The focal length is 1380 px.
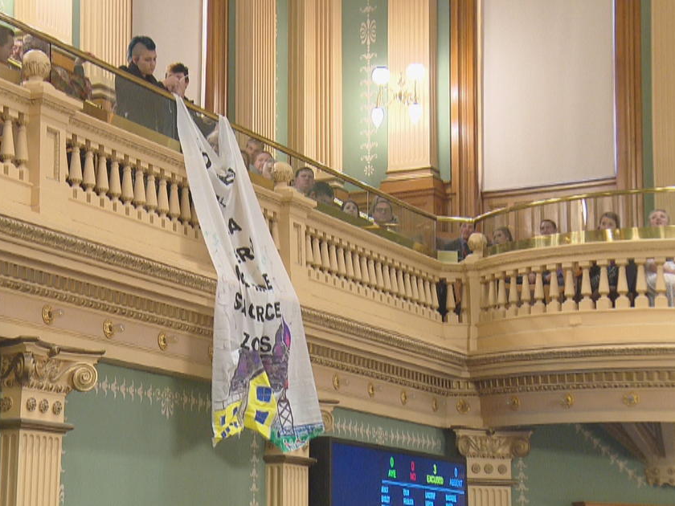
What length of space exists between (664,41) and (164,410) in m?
8.13

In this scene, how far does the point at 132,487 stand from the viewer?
7.53 meters

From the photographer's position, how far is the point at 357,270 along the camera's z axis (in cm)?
992

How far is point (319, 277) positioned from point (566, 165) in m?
5.71

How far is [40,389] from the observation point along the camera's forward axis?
6823mm

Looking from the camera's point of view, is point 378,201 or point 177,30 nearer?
point 378,201

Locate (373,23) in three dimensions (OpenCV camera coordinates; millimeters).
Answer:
(395, -2539, 15279)

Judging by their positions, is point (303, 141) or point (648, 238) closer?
point (648, 238)

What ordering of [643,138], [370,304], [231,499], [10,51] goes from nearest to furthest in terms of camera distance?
[10,51]
[231,499]
[370,304]
[643,138]

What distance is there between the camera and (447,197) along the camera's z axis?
14796 mm

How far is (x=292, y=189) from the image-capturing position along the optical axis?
8996mm

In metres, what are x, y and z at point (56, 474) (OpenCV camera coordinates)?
(-1.41, 1.11, 6.88)

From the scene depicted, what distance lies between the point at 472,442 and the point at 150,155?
4.39 meters

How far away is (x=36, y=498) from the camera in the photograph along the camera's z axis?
671 centimetres

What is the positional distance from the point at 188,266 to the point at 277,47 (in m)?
7.71

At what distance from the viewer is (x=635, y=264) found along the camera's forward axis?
10.6 m

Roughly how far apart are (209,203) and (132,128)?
675mm

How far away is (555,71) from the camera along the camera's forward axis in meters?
14.7

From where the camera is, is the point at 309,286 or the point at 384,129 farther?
the point at 384,129

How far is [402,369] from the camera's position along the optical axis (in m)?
10.4

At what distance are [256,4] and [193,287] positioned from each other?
805cm

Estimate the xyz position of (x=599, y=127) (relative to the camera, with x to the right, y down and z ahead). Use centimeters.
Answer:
(269, -130, 1432)

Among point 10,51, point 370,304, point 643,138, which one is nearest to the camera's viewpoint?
point 10,51
